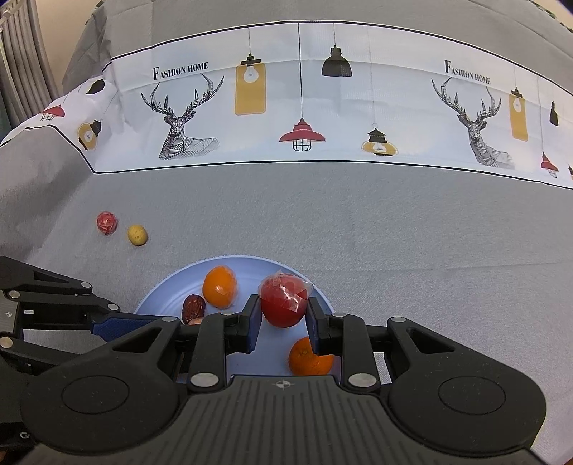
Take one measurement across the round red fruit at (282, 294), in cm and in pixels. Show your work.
Physical size ~ 3.2 cm
Edge pixels: (274, 326), (288, 273)
Size in the image = sqrt((288 - 274)**2 + (326 - 273)**2) = 55 px
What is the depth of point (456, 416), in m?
0.04
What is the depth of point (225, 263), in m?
0.27
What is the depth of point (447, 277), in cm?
26.0
